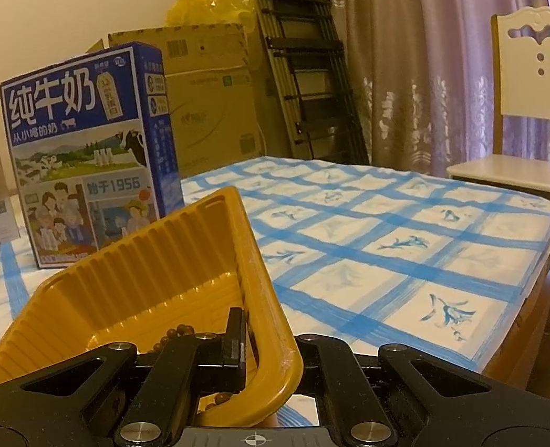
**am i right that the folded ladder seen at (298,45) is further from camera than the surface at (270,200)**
Yes.

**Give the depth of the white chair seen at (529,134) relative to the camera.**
1212 millimeters.

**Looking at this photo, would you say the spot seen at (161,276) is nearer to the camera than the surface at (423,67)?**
Yes.

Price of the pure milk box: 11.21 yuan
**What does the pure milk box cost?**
11.21 yuan

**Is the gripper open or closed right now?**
The gripper looks closed on the edge of the yellow container.

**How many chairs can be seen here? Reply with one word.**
One

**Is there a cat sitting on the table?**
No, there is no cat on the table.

